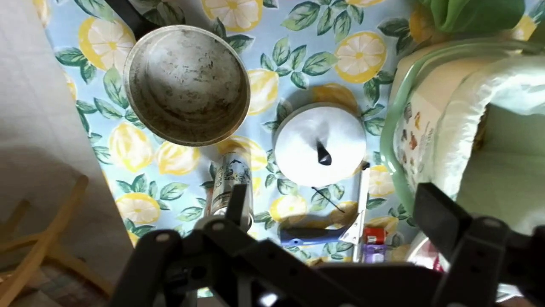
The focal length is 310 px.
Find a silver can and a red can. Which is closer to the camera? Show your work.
Silver can: pixel (233, 174), depth ~ 44.5 cm
Red can: pixel (373, 233), depth ~ 64.9 cm
Comparison: 44.5 < 64.9
Answer: silver can
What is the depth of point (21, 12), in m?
1.05
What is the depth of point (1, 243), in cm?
115.8
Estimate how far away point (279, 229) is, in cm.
63.0
